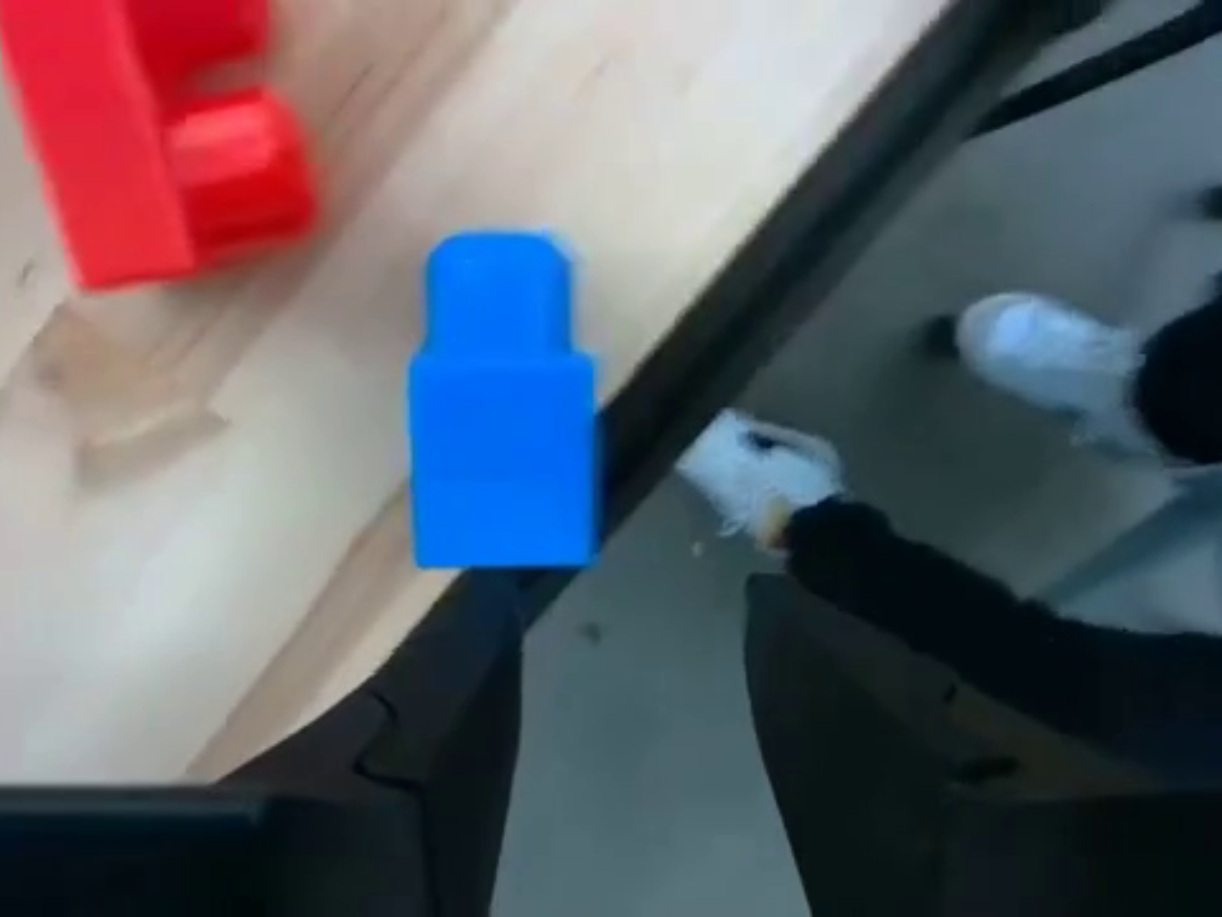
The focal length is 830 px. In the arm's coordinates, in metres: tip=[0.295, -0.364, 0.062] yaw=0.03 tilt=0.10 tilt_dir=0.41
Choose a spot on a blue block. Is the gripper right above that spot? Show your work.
Blue block: pixel (505, 380)
Where the gripper would land: (599, 513)
Gap right in the picture ≈ -0.015 m
Gap up in the picture ≈ 0.023 m
Picture right, in the arm's axes = (cos(yaw), sin(yaw)) = (cos(0.03), sin(0.03)) = (1.000, 0.030)
Picture up, in the arm's axes = (-sin(yaw), cos(yaw)) = (-0.030, 1.000)
Move = gap right × picture right + gap up × picture up = -0.015 × (1.000, 0.030) + 0.023 × (-0.030, 1.000) = (-0.016, 0.023) m
Target = tip + move = (0.295, -0.364) + (-0.016, 0.023) = (0.279, -0.341) m
Length of the move = √((-0.016)² + 0.023²) = 0.028 m
Lined up (within 0.02 m)? 0.028 ≥ 0.02, so no
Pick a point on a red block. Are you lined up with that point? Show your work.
Red block: pixel (176, 166)
Where the gripper would land: (599, 513)
Gap right in the picture ≈ -0.066 m
Gap up in the picture ≈ 0.057 m
Picture right, in the arm's axes = (cos(yaw), sin(yaw)) = (cos(0.03), sin(0.03)) = (1.000, 0.030)
Picture up, in the arm's axes = (-sin(yaw), cos(yaw)) = (-0.030, 1.000)
Move = gap right × picture right + gap up × picture up = -0.066 × (1.000, 0.030) + 0.057 × (-0.030, 1.000) = (-0.068, 0.055) m
Target = tip + move = (0.295, -0.364) + (-0.068, 0.055) = (0.227, -0.309) m
Length of the move = √((-0.068)² + 0.055²) = 0.087 m
Lined up (within 0.02 m)? 0.087 ≥ 0.02, so no
